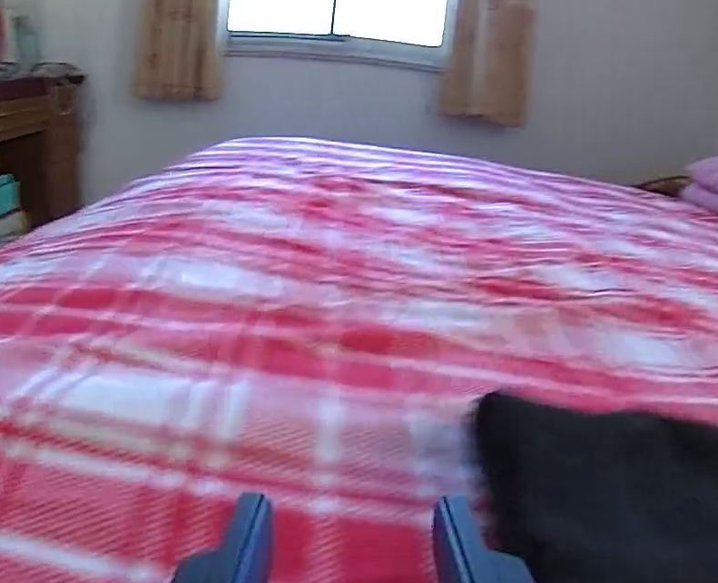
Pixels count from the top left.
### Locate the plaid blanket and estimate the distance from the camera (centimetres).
x=183, y=338, 25.9 centimetres

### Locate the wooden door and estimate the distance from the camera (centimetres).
I can't tell, because I don't see any wooden door.

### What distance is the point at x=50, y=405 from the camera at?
Maybe 18.2 centimetres.

